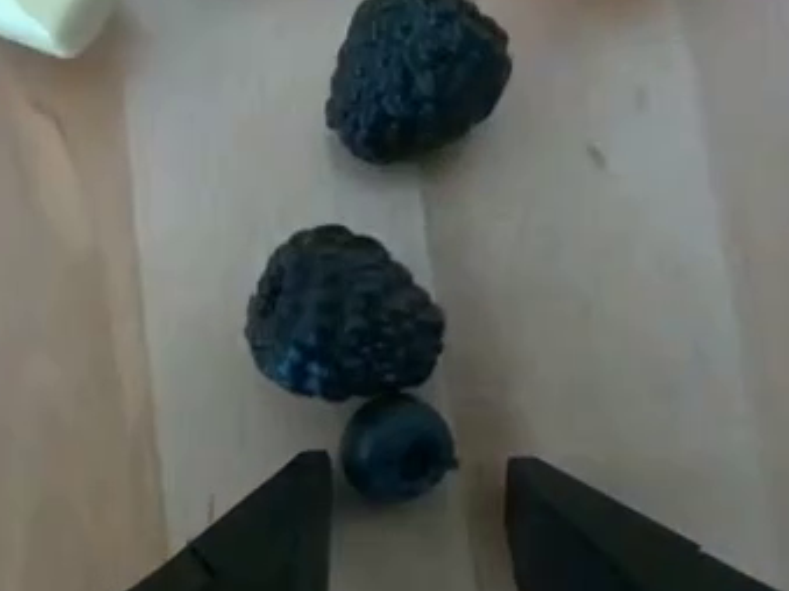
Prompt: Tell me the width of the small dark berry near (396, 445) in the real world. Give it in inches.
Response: About 0.6 inches.

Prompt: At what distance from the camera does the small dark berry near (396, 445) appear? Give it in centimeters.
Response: About 10.2 centimeters.

